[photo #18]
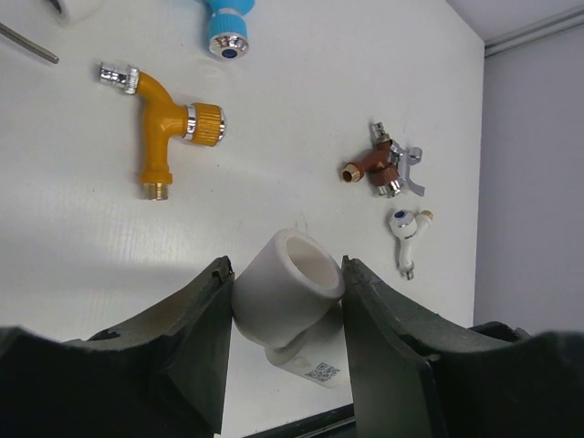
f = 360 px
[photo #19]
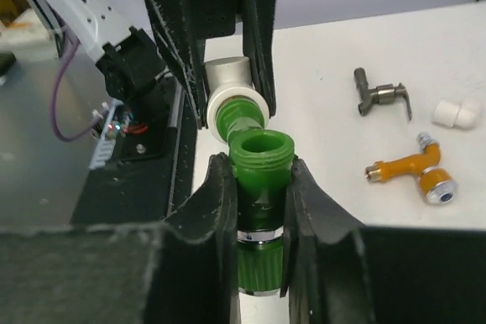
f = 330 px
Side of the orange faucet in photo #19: right.
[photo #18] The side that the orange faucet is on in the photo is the left.
